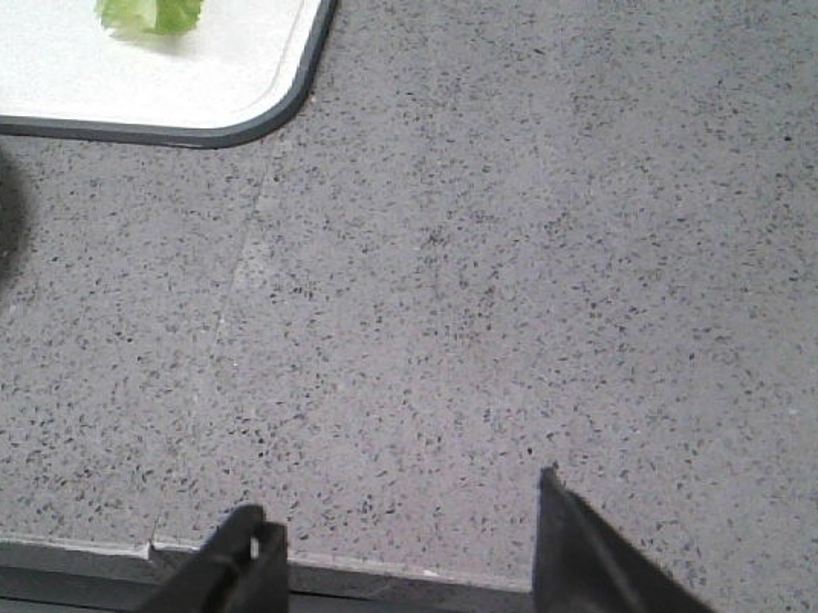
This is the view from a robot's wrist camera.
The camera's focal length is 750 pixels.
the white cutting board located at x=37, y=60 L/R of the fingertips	Left
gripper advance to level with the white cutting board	32.7 cm
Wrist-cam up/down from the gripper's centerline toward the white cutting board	Up
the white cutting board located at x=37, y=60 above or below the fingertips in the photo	Above
